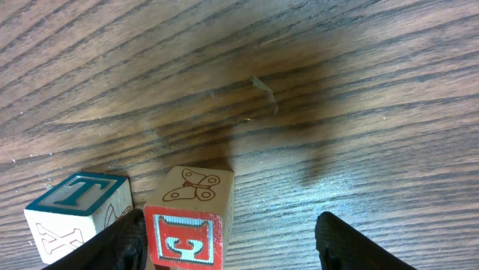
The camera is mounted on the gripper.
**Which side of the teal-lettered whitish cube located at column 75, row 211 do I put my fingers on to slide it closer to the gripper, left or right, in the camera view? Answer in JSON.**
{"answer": "left"}

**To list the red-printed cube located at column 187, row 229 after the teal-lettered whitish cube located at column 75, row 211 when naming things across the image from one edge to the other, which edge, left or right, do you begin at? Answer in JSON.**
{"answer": "left"}

